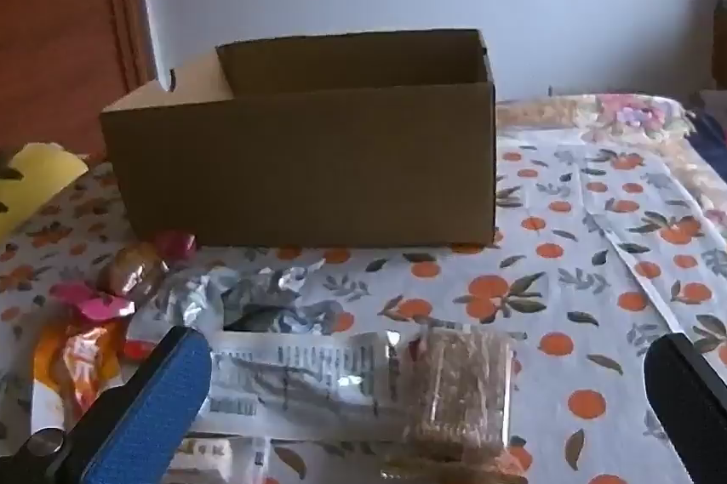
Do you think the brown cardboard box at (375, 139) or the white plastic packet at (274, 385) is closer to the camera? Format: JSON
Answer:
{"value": "white plastic packet"}
